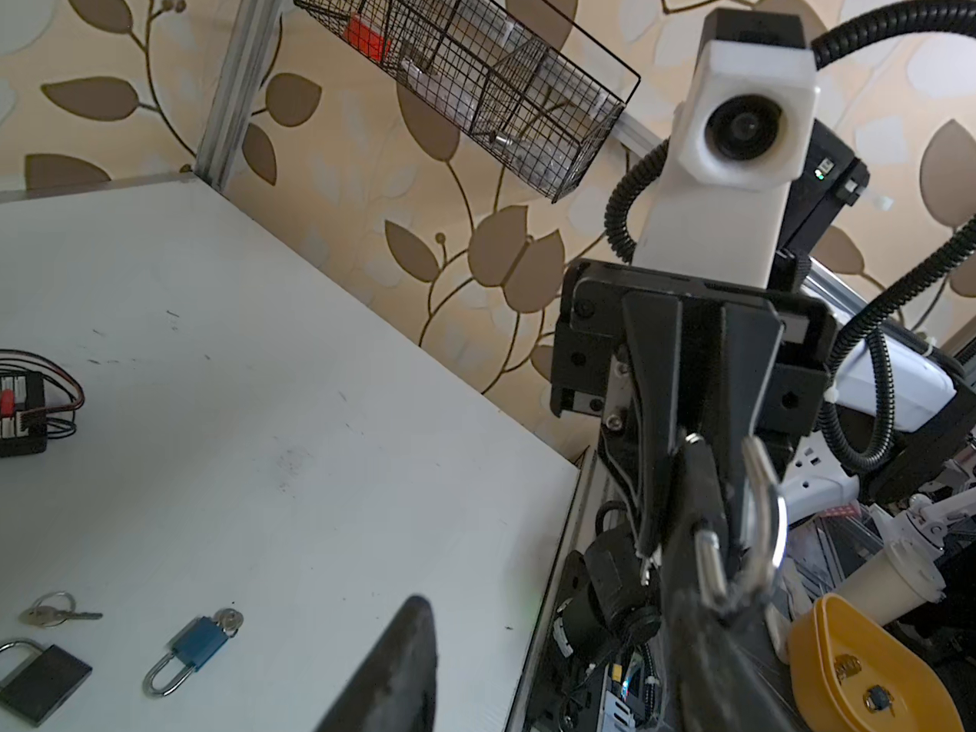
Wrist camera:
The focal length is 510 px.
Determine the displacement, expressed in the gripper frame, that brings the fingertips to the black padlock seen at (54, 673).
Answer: left: 306 mm; down: 229 mm; forward: 135 mm
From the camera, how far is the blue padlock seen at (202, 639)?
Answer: 367 mm
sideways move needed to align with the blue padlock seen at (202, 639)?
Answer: left: 252 mm
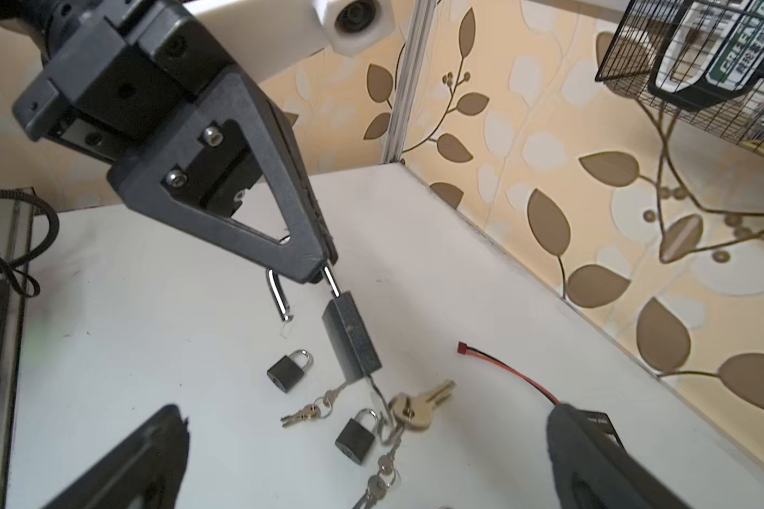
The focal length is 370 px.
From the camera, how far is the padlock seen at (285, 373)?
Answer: 416 mm
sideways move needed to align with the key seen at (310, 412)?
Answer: left: 60 mm
